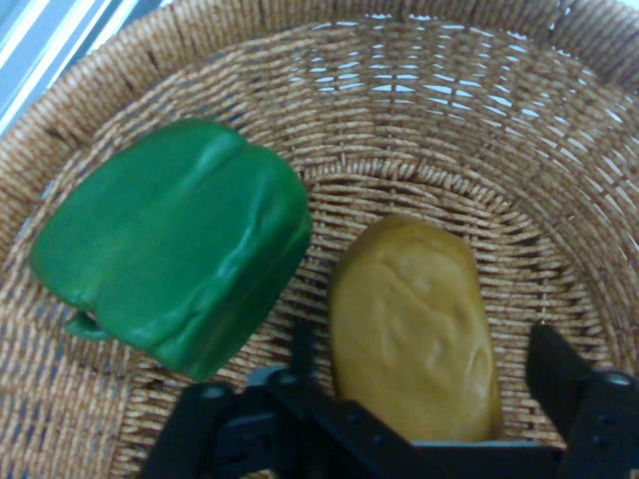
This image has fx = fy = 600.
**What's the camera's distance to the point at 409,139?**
214 mm

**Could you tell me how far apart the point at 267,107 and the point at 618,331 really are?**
139 mm

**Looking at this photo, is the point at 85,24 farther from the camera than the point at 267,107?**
yes

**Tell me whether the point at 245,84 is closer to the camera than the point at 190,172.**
no

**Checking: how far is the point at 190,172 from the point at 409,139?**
83 mm

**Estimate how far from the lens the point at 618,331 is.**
200 mm

